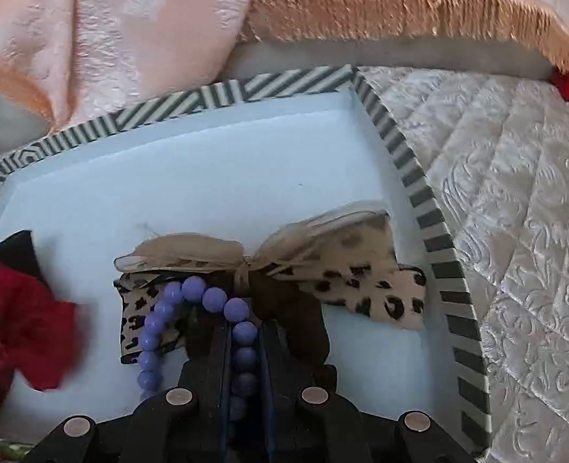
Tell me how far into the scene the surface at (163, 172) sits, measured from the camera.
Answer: 212mm
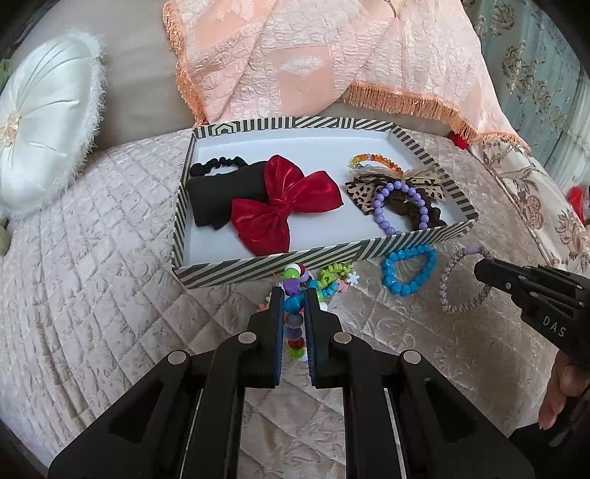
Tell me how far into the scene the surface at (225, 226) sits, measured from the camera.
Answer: 212mm
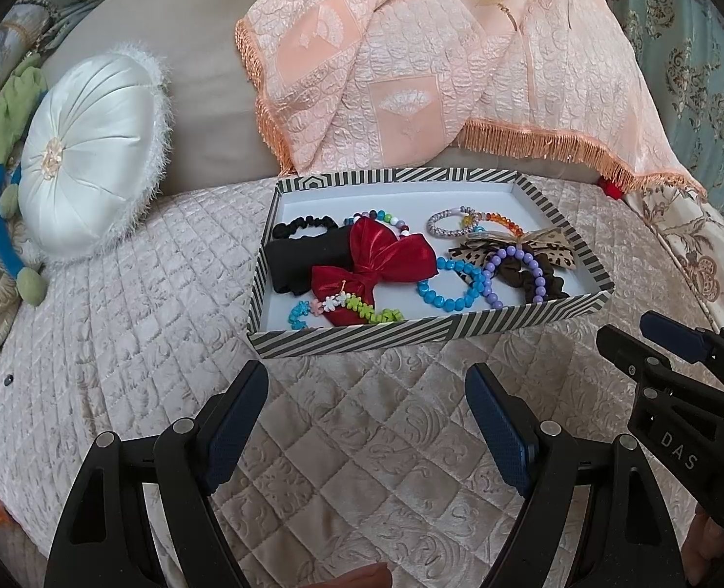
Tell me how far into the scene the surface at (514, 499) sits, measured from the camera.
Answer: 139mm
